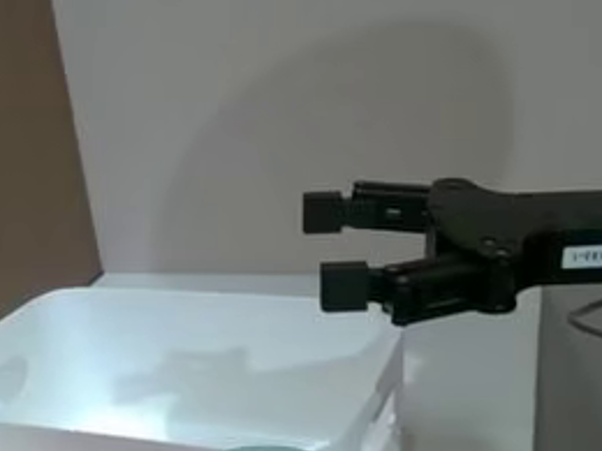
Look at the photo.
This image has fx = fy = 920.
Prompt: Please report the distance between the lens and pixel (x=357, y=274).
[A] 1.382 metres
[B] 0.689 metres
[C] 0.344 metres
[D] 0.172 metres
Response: C

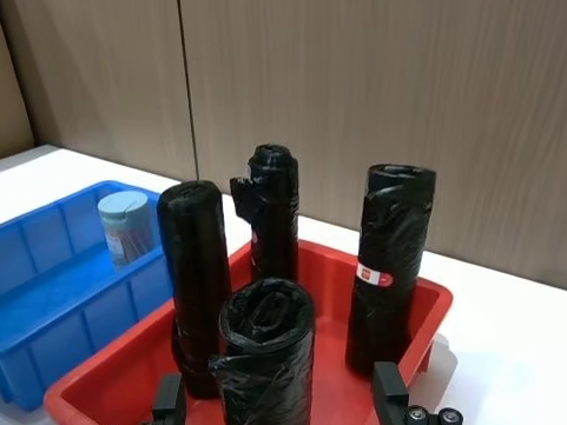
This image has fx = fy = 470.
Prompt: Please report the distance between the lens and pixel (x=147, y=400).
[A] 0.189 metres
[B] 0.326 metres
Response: B

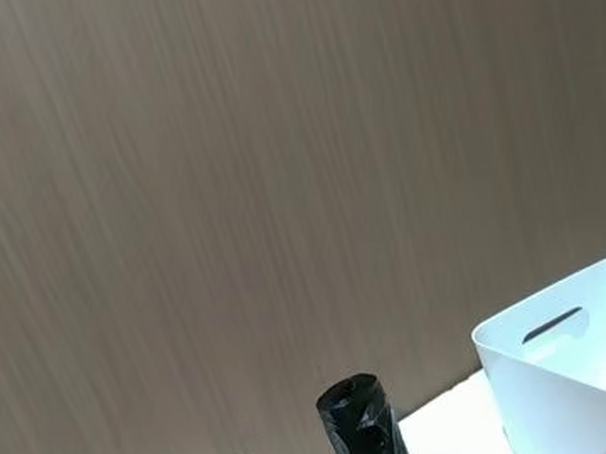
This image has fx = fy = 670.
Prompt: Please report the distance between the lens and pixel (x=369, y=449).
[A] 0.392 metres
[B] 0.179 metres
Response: A

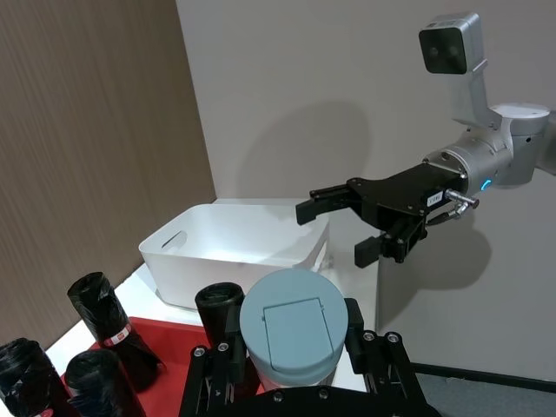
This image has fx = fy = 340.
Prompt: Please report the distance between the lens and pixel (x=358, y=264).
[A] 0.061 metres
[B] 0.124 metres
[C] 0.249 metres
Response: C

